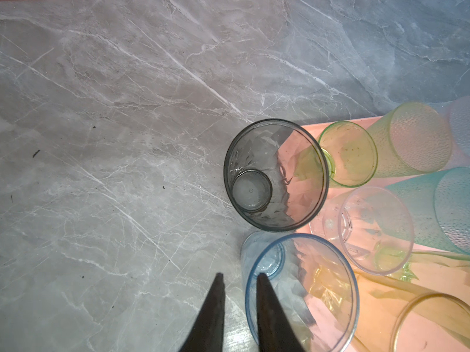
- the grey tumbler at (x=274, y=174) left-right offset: right 4.8 cm
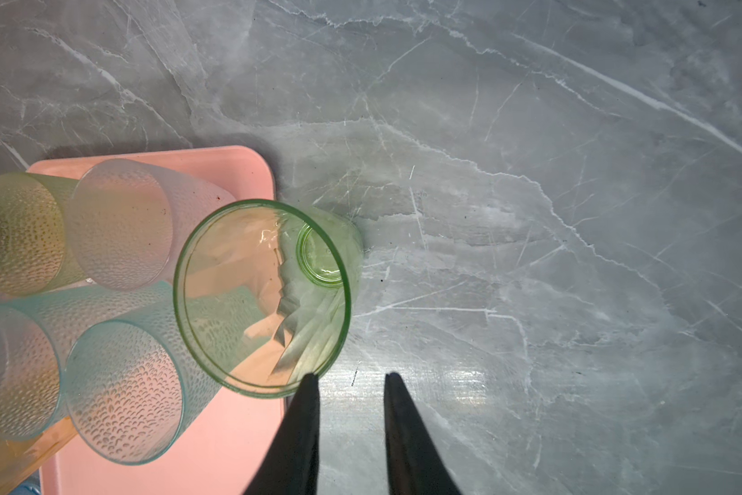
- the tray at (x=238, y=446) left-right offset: left 11.6 cm
